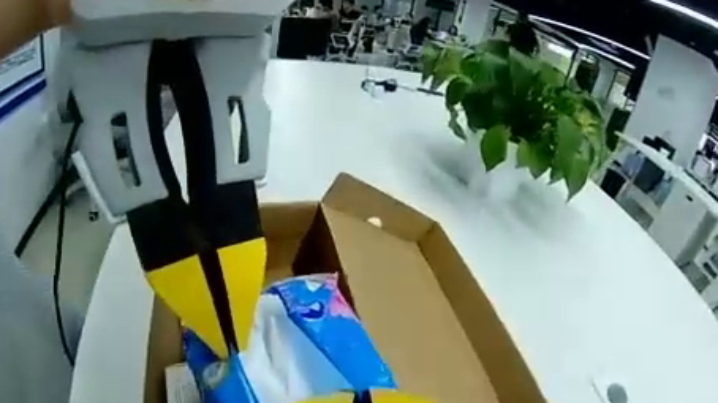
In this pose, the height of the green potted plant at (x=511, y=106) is 26.4 centimeters.
